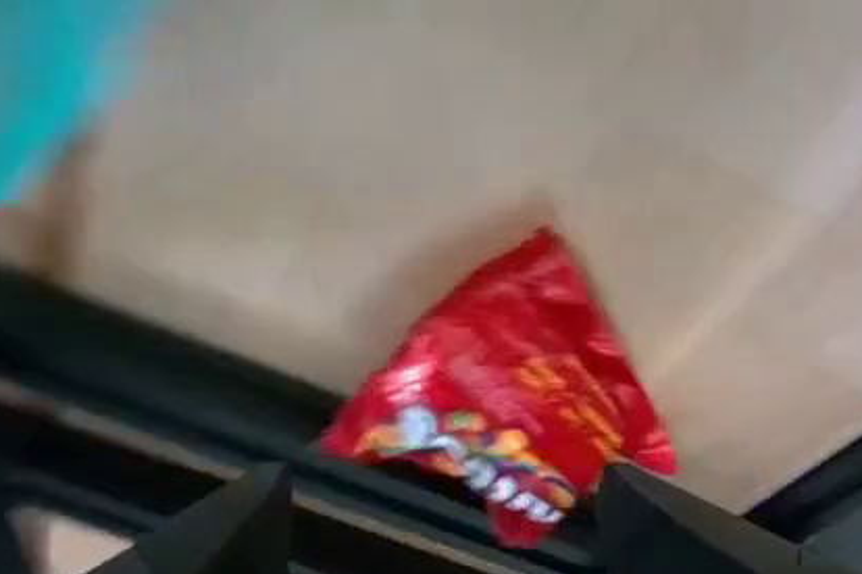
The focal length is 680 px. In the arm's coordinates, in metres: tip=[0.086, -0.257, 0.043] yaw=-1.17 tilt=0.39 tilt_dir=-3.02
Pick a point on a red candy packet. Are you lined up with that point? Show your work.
Red candy packet: pixel (504, 402)
Where the gripper would land: (462, 354)
Error right in the image ≈ 0.010 m
Error up in the image ≈ -0.012 m
Image right, in the arm's axes = (cos(yaw), sin(yaw)) = (cos(-1.17), sin(-1.17)) = (0.390, -0.921)
Image up, in the arm's axes = (-sin(yaw), cos(yaw)) = (0.921, 0.390)
Move = error right × image right + error up × image up = 0.010 × (0.390, -0.921) + (-0.012) × (0.921, 0.390) = (-0.007, -0.014) m
Goal = tip + move = (0.086, -0.257) + (-0.007, -0.014) = (0.079, -0.271) m
Length of the move = √((-0.007)² + (-0.014)²) = 0.016 m
Lined up (within 0.02 m)? 0.016 < 0.02, so yes
